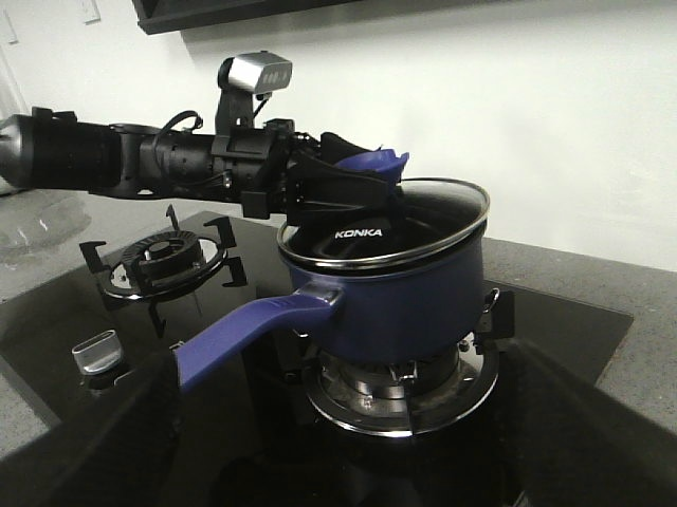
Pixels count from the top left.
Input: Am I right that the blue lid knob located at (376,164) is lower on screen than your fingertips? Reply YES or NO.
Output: NO
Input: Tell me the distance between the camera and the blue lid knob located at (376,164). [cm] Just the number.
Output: 40.2
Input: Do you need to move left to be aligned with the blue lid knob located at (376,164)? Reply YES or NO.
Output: NO
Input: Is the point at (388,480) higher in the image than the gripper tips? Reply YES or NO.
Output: NO
